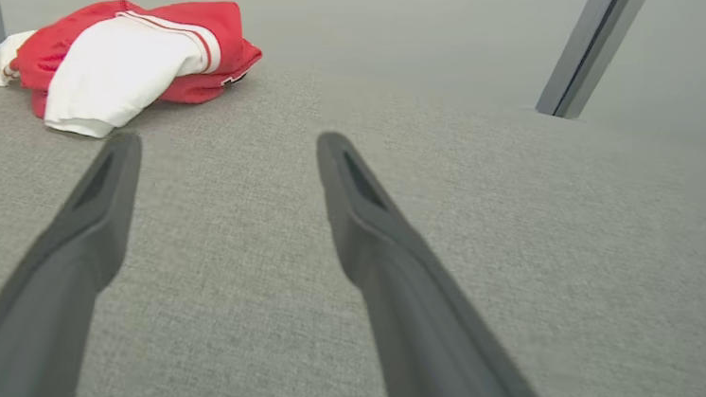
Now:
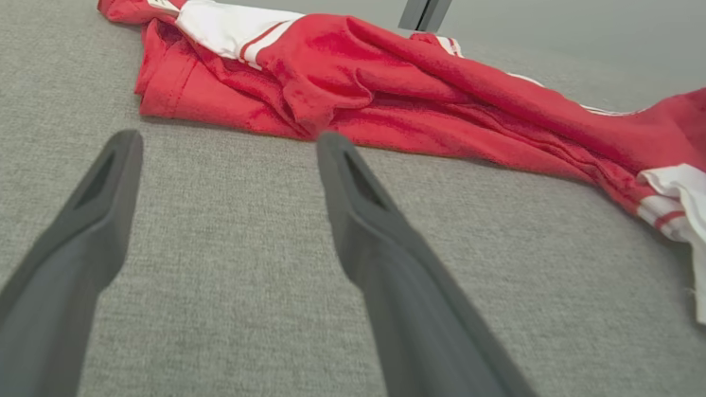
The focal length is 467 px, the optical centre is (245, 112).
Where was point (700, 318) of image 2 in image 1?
out of view
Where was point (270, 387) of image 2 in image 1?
out of view
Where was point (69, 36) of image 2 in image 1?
[255, 101]
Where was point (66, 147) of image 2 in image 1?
[273, 197]
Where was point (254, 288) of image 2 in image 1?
hidden
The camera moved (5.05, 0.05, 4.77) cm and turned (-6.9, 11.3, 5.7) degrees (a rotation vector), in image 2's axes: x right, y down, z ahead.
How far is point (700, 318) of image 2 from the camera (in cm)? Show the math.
In image 1: out of view, so can't triangulate
Estimated depth ~ 18.2 cm
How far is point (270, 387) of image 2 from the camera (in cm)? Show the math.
In image 1: out of view, so can't triangulate
Estimated depth ~ 14.8 cm
